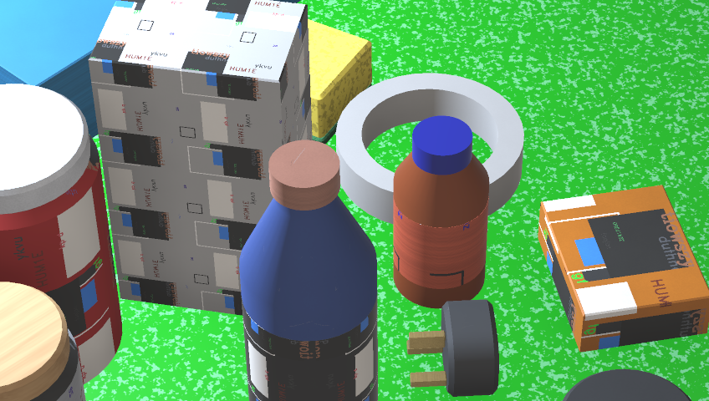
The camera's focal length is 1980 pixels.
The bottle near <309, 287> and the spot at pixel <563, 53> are 38.8 cm apart.
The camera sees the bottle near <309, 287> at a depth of 84.6 cm.
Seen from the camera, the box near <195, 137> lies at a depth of 94.8 cm.
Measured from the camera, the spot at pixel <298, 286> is 84.6 cm away.
